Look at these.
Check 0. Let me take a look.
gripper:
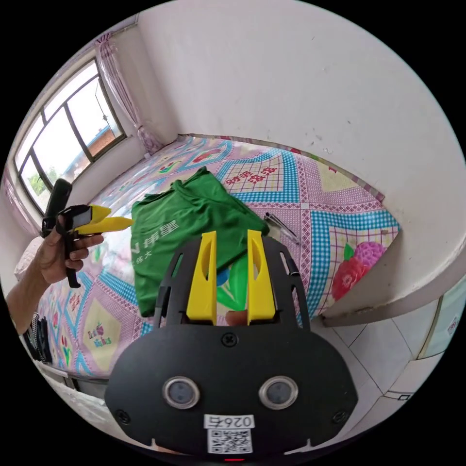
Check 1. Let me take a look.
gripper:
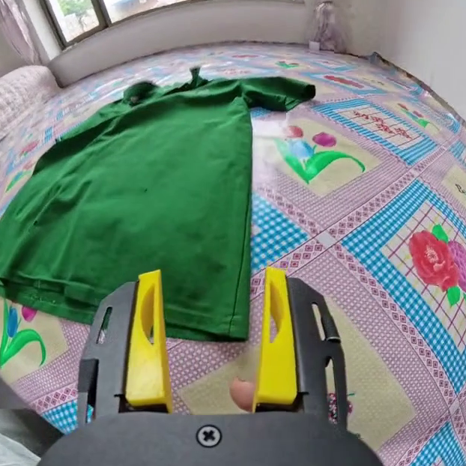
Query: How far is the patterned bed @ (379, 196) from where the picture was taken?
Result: In this image, the depth of the patterned bed @ (379, 196) is roughly 263 millimetres.
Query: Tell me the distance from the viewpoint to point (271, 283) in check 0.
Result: Point (271, 283) in check 0 has a depth from the camera of 74 millimetres.
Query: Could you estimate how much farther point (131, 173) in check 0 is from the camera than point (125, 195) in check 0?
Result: Relative to point (125, 195) in check 0, point (131, 173) in check 0 is further back by 379 millimetres.
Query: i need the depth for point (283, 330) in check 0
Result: The distance from the camera to point (283, 330) in check 0 is 47 millimetres.
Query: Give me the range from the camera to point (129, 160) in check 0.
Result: Looking through the camera, point (129, 160) in check 0 is about 1444 millimetres away.
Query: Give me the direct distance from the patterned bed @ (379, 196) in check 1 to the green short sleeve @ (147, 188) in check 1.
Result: The patterned bed @ (379, 196) in check 1 and the green short sleeve @ (147, 188) in check 1 sit about 319 millimetres from each other.
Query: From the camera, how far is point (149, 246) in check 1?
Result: The distance between the lens and point (149, 246) in check 1 is 217 millimetres.
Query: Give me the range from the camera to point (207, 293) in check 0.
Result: Point (207, 293) in check 0 lies at roughly 69 millimetres from the camera.
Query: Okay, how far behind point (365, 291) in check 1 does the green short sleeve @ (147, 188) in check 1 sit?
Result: Along the optical axis, the green short sleeve @ (147, 188) in check 1 is offset behind point (365, 291) in check 1 by 76 millimetres.
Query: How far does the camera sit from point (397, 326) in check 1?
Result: Point (397, 326) in check 1 has a depth from the camera of 167 millimetres.
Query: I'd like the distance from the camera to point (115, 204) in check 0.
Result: Point (115, 204) in check 0 is at a depth of 811 millimetres.
